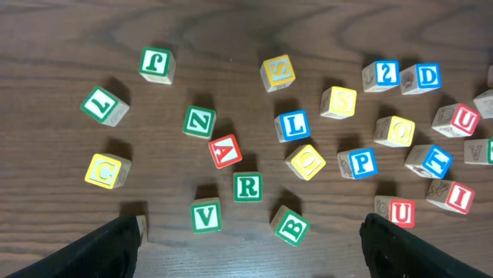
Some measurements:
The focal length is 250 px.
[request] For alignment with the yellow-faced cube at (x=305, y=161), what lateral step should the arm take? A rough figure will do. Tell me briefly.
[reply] For the yellow-faced cube at (x=305, y=161): 63 mm right.
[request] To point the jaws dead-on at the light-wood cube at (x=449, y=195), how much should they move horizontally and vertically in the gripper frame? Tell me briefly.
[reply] The gripper should go 235 mm right and 113 mm down.
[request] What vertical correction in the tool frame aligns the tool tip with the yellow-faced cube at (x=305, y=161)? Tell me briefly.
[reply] You'd move 71 mm down.
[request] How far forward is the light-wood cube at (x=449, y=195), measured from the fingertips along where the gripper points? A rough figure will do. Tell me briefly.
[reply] Roughly 160 mm.
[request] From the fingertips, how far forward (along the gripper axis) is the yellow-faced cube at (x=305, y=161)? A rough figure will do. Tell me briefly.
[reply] Looks like 166 mm.
